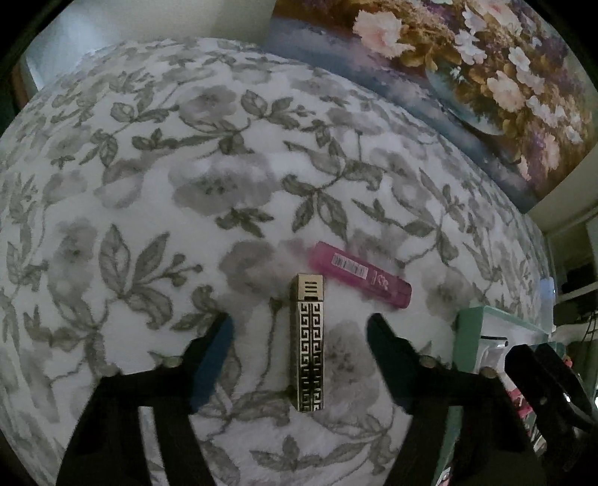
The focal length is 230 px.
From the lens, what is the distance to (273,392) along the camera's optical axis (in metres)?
0.123

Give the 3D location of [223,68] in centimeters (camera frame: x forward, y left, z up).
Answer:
(20.3, 9.2, 23.4)

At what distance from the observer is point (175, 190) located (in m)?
0.142

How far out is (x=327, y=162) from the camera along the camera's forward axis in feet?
0.601

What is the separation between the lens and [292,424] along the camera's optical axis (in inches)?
4.64

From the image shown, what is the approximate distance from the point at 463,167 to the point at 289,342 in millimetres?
343

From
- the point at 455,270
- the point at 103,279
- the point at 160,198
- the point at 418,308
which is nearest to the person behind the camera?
the point at 103,279

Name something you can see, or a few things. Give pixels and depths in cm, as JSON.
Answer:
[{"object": "pink lighter", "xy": [360, 273], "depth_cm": 14.9}, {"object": "gold patterned lighter", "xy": [307, 342], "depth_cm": 11.9}, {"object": "floral bedspread", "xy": [209, 187], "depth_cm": 15.1}]

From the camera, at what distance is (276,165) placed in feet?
0.551

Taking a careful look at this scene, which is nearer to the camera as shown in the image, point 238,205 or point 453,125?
point 238,205

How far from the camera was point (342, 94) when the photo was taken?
23.2cm

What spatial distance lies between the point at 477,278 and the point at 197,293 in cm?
26.8

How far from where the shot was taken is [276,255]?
0.491 feet

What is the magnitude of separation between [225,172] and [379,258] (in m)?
0.131

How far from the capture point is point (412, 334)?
0.516 ft

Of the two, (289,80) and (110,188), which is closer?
(110,188)

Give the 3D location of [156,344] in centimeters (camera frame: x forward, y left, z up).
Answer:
(11.3, 8.6, -5.3)

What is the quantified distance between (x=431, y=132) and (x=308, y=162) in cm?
23.7
